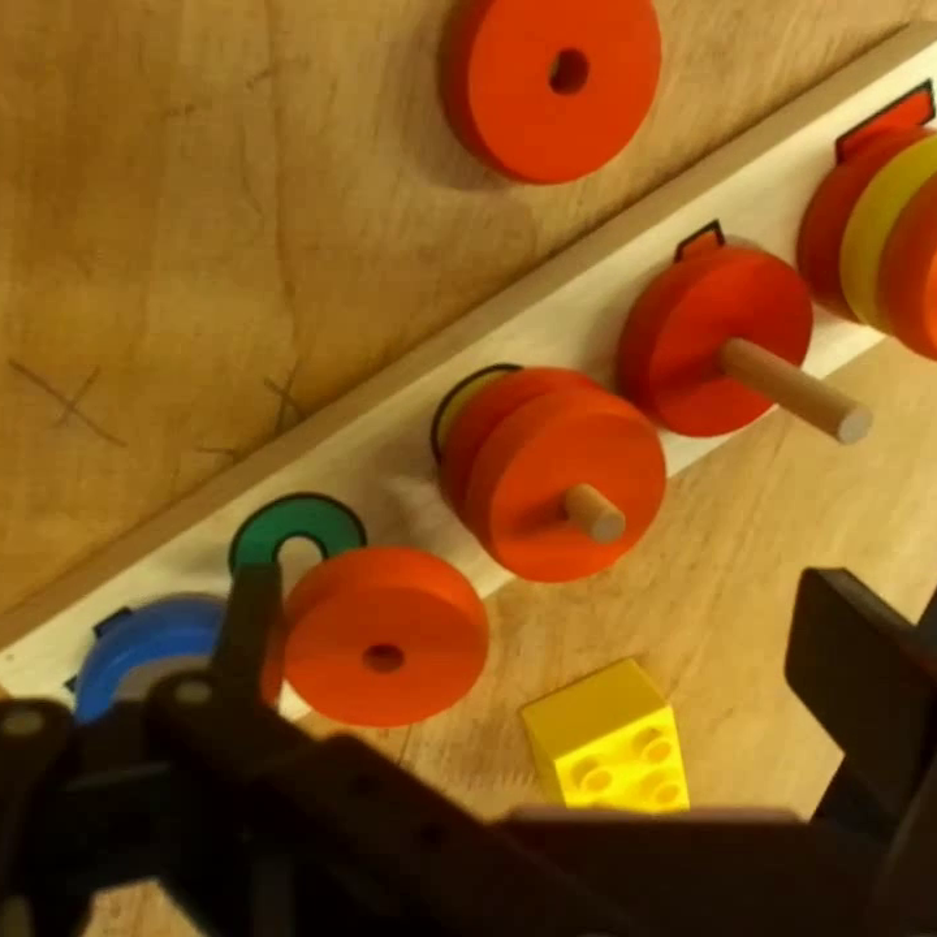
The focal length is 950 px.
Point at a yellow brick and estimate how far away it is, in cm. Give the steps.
Pixel: (603, 724)
Endpoints: (537, 769), (676, 728)
Apparent size = √((676 - 537)² + (769 - 728)²) = 145 px
Actual size ≈ 3.4 cm
Distance from the camera = focal length · actual size / apparent size = 950 · 3.4 / 145 = 22.3 cm
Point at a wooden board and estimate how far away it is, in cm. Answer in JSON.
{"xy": [354, 457], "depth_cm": 17.6}
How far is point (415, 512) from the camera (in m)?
0.186
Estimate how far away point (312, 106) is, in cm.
15.7
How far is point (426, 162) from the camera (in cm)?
16.7
